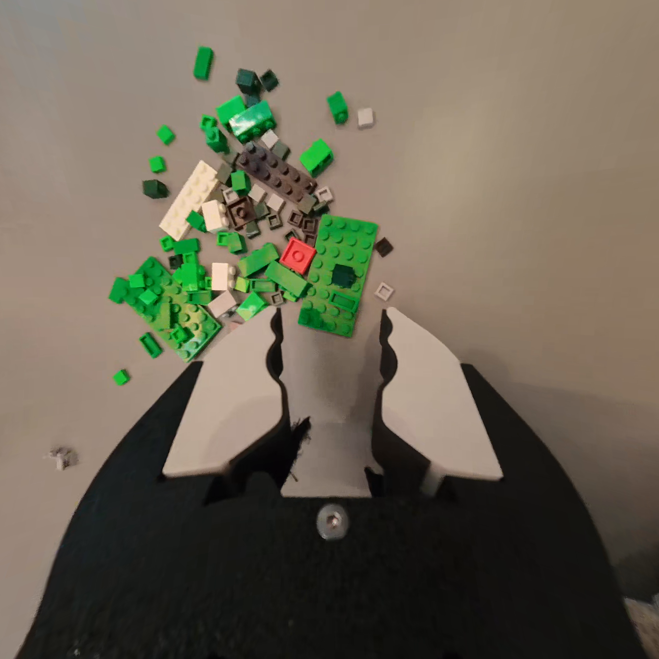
Question: Taking depth into account, what's the distance between the point at [310, 181] and the point at [0, 188]? Answer in centimetres.
Answer: Roughly 22.1 centimetres.

Question: Who's closer to the camera, the point at [212, 67] or the point at [560, 177]?
Answer: Going with the point at [560, 177].

Question: Which is farther away in this picture, the point at [297, 51] or the point at [14, 164]?
Answer: The point at [14, 164], I'd say.

Question: Please report the distance between the lens and the point at [310, 181]. Answer in centimetres.
Answer: That's 15.5 centimetres.

Question: Does the point at [209, 203] appear deeper in the image than the point at [0, 188]? Write 1 for yes and 0 for no.
Answer: 0

Question: how far is the point at [14, 164] from the point at [212, 67] in real life
Answer in centimetres.
Answer: About 15.5 centimetres, straight-line.

Question: how far is it the point at [560, 177] to the point at [297, 51]
Answer in centimetres.
Answer: Around 15.7 centimetres, point to point.

